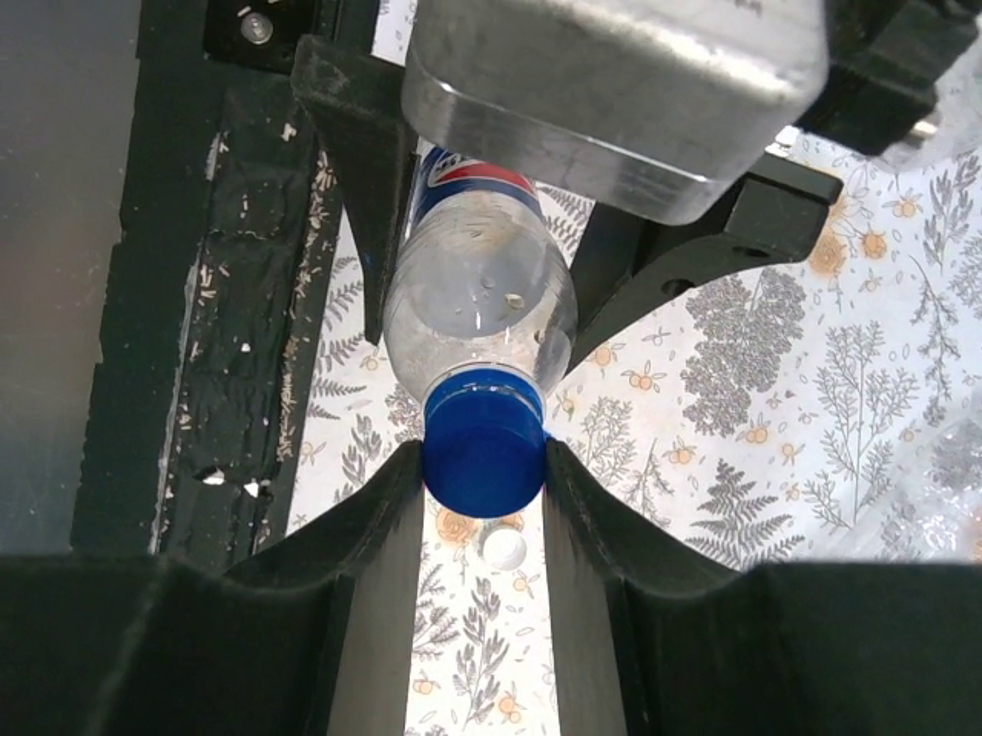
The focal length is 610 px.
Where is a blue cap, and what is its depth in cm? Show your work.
Position in the image: (482, 436)
Endpoints: (484, 368), (484, 517)
Span in the image = 517 − 368 = 149 px
Actual span ≈ 3.6 cm
Depth = focal length × actual span / span in the image = 610 × 3.6 / 149 = 14.7 cm
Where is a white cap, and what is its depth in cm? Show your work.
Position in the image: (502, 551)
Endpoints: (484, 536), (524, 559)
Span in the image = √((524 − 484)² + (559 − 536)²) = 46 px
Actual span ≈ 3.3 cm
Depth = focal length × actual span / span in the image = 610 × 3.3 / 46 = 43.8 cm
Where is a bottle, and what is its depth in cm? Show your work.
Position in the image: (482, 299)
Endpoints: (383, 317), (568, 355)
Span in the image = √((568 − 383)² + (355 − 317)²) = 189 px
Actual span ≈ 5.6 cm
Depth = focal length × actual span / span in the image = 610 × 5.6 / 189 = 18.1 cm
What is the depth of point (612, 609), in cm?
5.5
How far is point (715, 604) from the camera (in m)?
0.039
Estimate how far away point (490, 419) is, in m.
0.136
